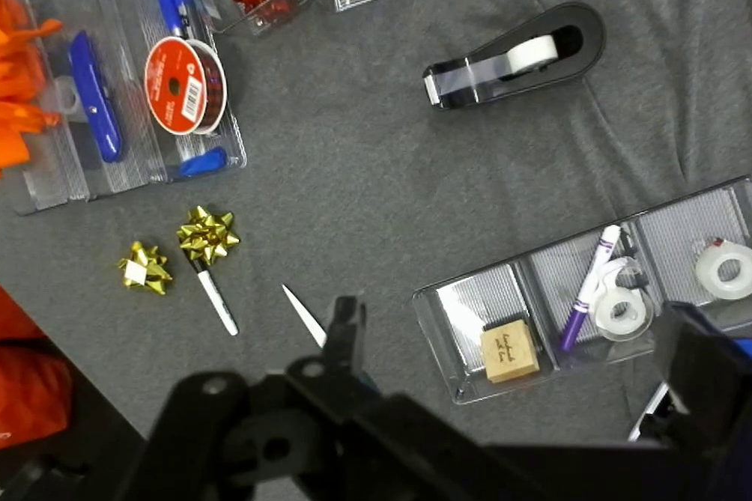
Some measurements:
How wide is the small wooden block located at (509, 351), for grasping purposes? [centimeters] 5.5 centimeters
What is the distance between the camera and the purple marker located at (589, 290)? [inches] 22.3 inches
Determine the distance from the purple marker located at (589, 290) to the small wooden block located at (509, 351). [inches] 4.1 inches
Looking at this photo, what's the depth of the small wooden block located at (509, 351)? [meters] 0.565 meters
